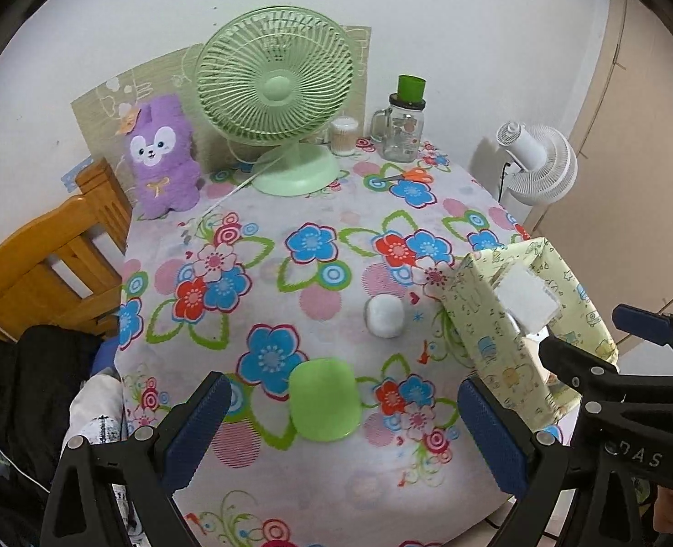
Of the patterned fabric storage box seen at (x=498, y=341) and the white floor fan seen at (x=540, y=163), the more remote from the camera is the white floor fan.
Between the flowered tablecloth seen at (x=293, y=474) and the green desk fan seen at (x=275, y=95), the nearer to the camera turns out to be the flowered tablecloth.
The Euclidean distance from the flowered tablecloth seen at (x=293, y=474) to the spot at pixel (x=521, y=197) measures 36.2 inches.
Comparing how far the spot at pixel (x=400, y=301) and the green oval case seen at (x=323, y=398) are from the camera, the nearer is the green oval case seen at (x=323, y=398).
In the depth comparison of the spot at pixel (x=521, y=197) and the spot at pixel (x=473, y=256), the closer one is the spot at pixel (x=473, y=256).
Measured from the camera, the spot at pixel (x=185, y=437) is 2.7 inches away.
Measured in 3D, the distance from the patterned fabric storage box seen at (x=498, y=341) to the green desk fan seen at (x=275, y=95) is 14.7 inches.
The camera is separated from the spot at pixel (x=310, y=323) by 13.1 inches.
